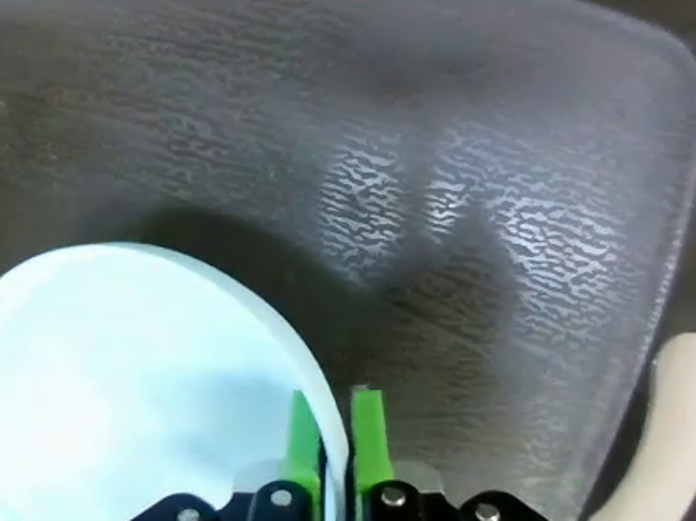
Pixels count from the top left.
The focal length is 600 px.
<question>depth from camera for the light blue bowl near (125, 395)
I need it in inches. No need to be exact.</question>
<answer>6</answer>
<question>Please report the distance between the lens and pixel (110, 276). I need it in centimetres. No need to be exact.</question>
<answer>15</answer>
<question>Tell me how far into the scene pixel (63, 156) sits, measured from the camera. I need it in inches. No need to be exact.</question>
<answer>7</answer>
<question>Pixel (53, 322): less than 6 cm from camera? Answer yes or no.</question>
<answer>no</answer>
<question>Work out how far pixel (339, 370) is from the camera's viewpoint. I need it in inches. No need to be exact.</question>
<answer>7</answer>
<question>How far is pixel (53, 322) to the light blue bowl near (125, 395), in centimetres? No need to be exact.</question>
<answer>3</answer>
